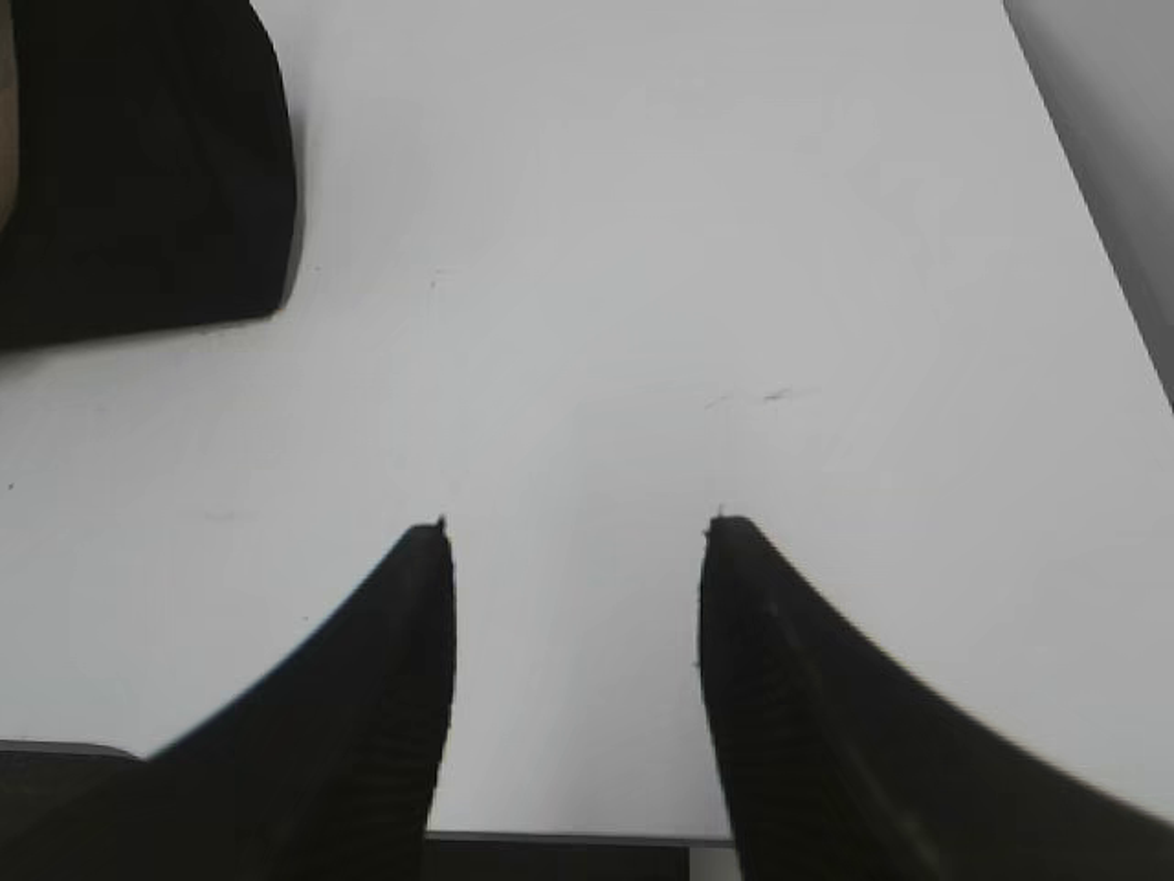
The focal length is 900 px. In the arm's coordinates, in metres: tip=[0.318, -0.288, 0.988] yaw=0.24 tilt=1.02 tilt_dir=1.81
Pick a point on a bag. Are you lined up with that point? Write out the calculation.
Bag: at (149, 166)
Going straight down, the gripper lands at: (572, 846)
Error right in the image ~ -0.159 m
Error up in the image ~ 0.225 m
Image right, in the arm's axes = (cos(yaw), sin(yaw)) = (cos(0.24), sin(0.24)) = (0.971, 0.238)
Image up, in the arm's axes = (-sin(yaw), cos(yaw)) = (-0.238, 0.971)
Move = error right * image right + error up * image up = -0.159 * (0.971, 0.238) + 0.225 * (-0.238, 0.971) = (-0.208, 0.181) m
New position = tip + move = (0.318, -0.288) + (-0.208, 0.181) = (0.110, -0.107) m
Length of the move = sqrt((-0.208)**2 + 0.181**2) = 0.276 m
Lined up (within 0.02 m)? 0.276 >= 0.02, so no
